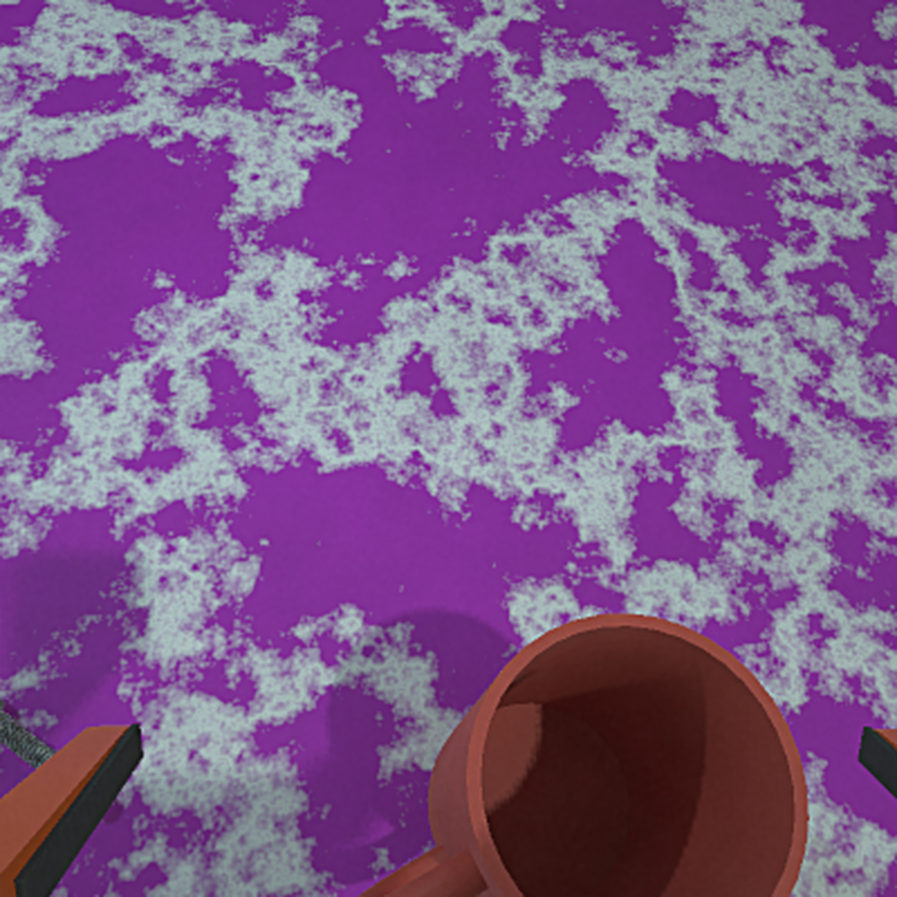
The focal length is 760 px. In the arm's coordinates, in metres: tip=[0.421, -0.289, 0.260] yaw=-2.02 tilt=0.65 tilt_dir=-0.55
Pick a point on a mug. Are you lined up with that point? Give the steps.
Mug: pixel (608, 806)
Where the gripper would land if lowered vertically: (423, 796)
Gap right in the picture ≈ 0.063 m
Gap up in the picture ≈ -0.004 m
Picture right, in the arm's axes = (cos(yaw), sin(yaw)) = (cos(-2.02), sin(-2.02)) = (-0.434, -0.901)
Picture up, in the arm's axes = (-sin(yaw), cos(yaw)) = (0.901, -0.434)
Move = gap right · picture right + gap up · picture up = 0.063 · (-0.434, -0.901) + (-0.004) · (0.901, -0.434) = (-0.031, -0.055) m
New position = tip + move = (0.421, -0.289) + (-0.031, -0.055) = (0.390, -0.344) m
Length of the move = √((-0.031)² + (-0.055)²) = 0.063 m
Lined up (within 0.02 m)? 0.063 ≥ 0.02, so no
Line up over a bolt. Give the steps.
Bolt: pixel (3, 727)
Where the gripper would land if lowered vertically: (423, 796)
Gap right in the picture ≈ -0.140 m
Gap up in the picture ≈ 0.020 m
Picture right, in the arm's axes = (cos(yaw), sin(yaw)) = (cos(-2.02), sin(-2.02)) = (-0.434, -0.901)
Picture up, in the arm's axes = (-sin(yaw), cos(yaw)) = (0.901, -0.434)
Move = gap right · picture right + gap up · picture up = -0.140 · (-0.434, -0.901) + 0.020 · (0.901, -0.434) = (0.079, 0.117) m
New position = tip + move = (0.421, -0.289) + (0.079, 0.117) = (0.500, -0.172) m
Length of the move = √(0.079² + 0.117²) = 0.141 m
Lined up before moving (within 0.02 m)? 0.141 ≥ 0.02, so no
